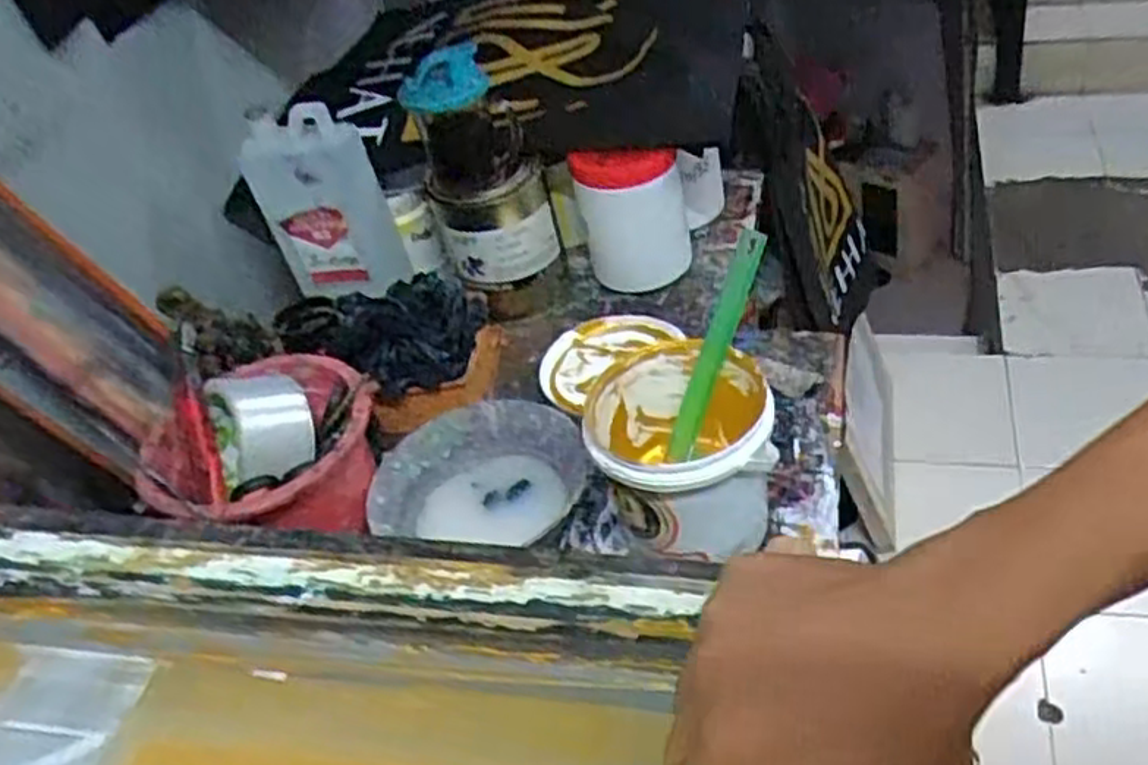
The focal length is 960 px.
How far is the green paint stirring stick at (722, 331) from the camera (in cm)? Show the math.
Edges: (756, 229), (677, 462)
Real size ≈ 17.4 cm
Size in the image = √((756 - 677)² + (462 - 229)²) = 246 px
Depth = focal length × real size / size in the image = 960 × 17.4 / 246 = 67.9 cm
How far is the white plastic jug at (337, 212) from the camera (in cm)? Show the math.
Edges: (294, 106), (386, 291)
Real size ≈ 19.6 cm
Size in the image = √((386 - 294)² + (291 - 106)²) = 207 px
Depth = focal length × real size / size in the image = 960 × 19.6 / 207 = 90.9 cm
